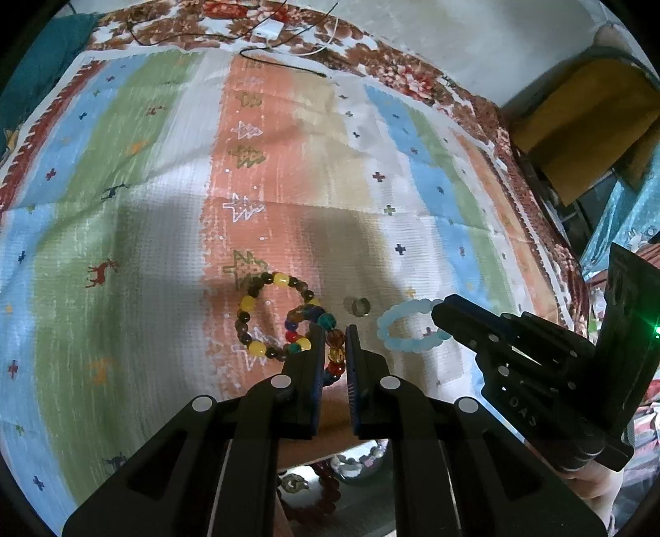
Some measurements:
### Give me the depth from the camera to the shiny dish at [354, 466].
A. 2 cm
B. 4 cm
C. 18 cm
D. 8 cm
C

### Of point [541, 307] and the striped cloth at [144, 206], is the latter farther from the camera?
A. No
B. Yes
A

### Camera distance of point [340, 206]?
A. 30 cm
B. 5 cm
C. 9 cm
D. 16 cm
A

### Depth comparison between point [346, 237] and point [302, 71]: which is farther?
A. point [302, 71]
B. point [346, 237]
A

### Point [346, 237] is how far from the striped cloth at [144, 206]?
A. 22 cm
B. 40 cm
A

